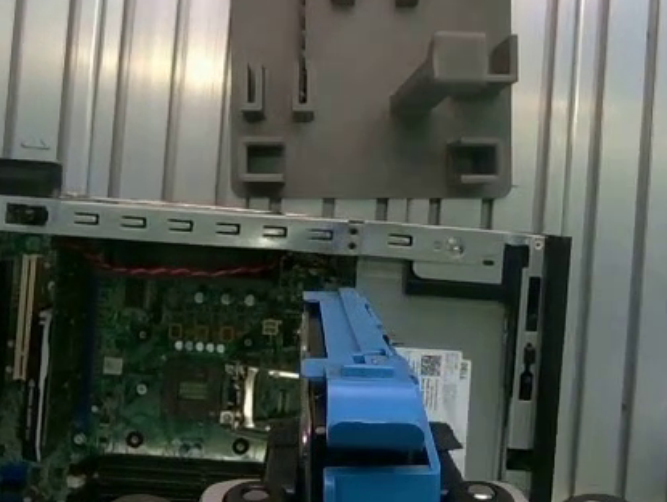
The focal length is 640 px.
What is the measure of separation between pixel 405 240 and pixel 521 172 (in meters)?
0.214

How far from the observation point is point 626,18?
18.96 inches

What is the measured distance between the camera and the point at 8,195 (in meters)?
0.293

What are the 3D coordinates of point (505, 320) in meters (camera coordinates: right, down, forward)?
(0.086, 0.035, 0.324)

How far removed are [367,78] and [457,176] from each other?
98 mm

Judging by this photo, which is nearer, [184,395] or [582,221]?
[184,395]

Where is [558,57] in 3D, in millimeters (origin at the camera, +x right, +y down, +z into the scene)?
(172, -148, 480)

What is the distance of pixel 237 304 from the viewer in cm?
45.6

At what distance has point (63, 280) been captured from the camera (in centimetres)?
38.8

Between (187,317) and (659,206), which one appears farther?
(659,206)

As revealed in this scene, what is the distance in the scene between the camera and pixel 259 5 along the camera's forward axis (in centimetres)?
45.6

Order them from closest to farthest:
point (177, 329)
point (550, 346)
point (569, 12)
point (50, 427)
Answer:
point (550, 346), point (50, 427), point (177, 329), point (569, 12)

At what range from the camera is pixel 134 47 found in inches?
18.09

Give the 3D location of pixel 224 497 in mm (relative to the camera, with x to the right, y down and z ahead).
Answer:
(-20, 44, 116)

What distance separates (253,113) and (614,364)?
33.1 cm

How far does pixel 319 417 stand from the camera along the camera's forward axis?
0.418ft

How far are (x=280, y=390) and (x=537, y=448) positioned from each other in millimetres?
200

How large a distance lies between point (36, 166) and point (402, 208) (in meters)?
0.257

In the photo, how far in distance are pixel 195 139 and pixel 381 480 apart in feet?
1.266

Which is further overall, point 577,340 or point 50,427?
point 577,340

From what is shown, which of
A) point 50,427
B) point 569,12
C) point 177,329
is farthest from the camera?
point 569,12

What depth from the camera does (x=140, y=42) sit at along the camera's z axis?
0.460 metres

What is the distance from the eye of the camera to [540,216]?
1.595 ft
